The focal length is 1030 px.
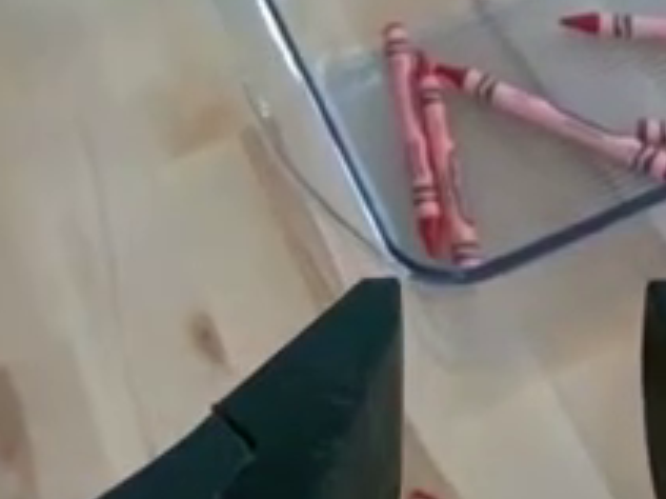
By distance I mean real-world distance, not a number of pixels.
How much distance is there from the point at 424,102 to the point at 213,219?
83 mm

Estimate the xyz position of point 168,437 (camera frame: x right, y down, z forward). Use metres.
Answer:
(-0.049, 0.057, 0.329)

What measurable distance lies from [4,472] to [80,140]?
11.7 centimetres

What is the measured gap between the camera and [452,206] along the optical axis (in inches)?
13.42

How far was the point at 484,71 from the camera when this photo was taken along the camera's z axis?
14.49 inches

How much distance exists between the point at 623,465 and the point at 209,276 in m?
0.146

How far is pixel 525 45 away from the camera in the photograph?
37.1 centimetres

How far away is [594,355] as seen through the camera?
321 millimetres

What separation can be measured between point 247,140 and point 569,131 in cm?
11.4

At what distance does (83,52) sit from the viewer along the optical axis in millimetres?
395

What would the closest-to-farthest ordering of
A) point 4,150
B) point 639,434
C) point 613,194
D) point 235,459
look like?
point 235,459, point 639,434, point 613,194, point 4,150

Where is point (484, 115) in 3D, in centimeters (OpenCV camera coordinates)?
(5.4, -4.8, 35.9)

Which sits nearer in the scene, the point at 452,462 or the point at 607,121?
the point at 452,462

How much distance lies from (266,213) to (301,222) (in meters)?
0.013

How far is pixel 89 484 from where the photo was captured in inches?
12.83

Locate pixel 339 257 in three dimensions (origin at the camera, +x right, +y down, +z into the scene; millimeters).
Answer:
(3, 2, 347)

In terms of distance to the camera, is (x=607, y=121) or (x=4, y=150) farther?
(x=4, y=150)

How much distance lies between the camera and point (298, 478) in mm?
67

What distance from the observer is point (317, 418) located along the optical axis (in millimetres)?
76

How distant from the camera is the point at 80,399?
338mm

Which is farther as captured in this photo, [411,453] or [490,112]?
[490,112]

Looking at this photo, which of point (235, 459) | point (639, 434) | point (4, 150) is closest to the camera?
point (235, 459)

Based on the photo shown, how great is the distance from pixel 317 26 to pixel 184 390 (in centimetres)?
14.4
